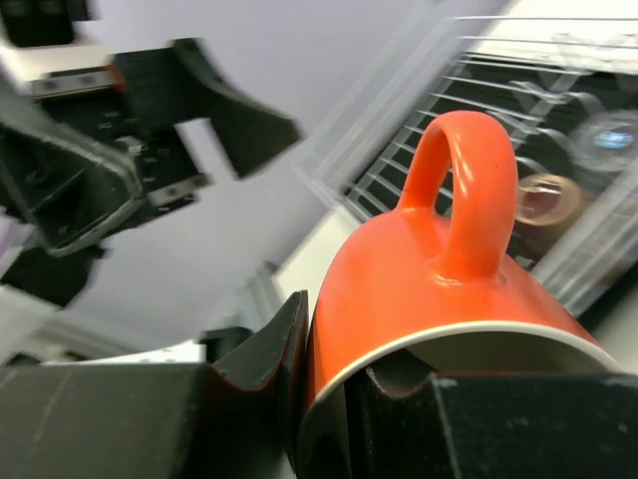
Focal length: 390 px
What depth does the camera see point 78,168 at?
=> Its depth is about 17.1 cm.
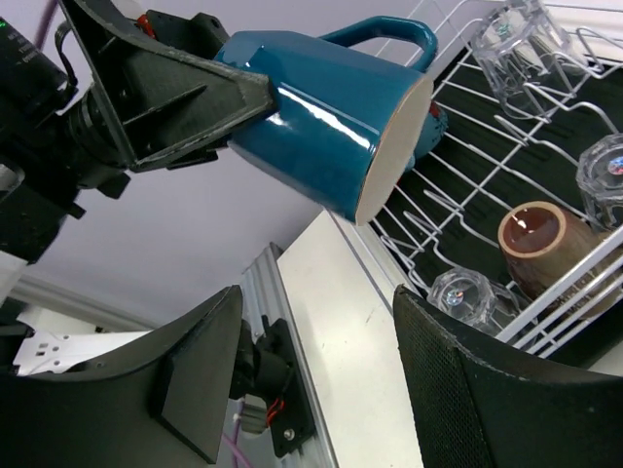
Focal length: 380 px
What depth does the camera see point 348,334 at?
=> Its depth is about 51.3 cm.
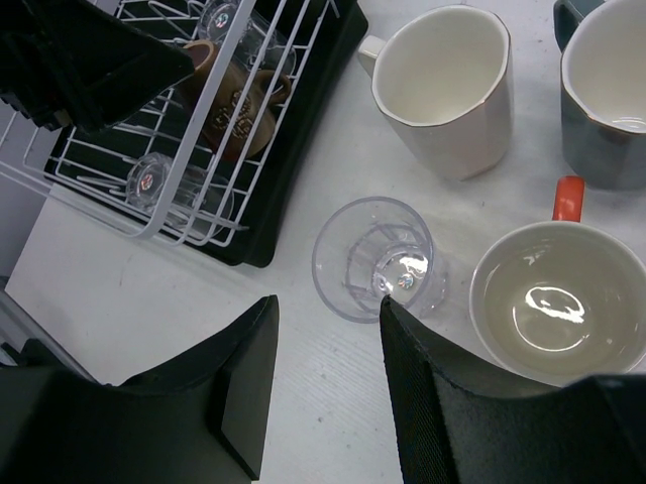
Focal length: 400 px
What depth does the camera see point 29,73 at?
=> Its depth is about 20.1 cm.
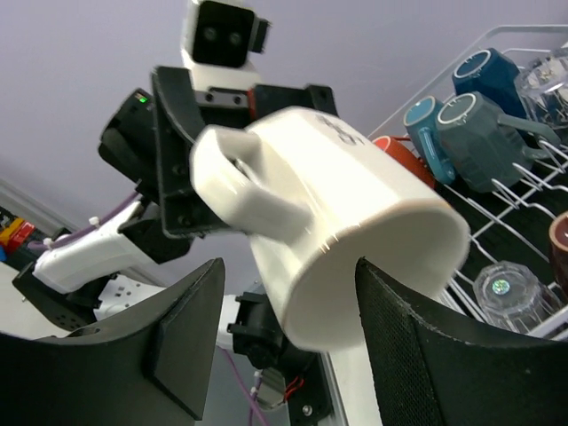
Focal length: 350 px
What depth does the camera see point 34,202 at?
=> Its depth is about 65.3 cm.
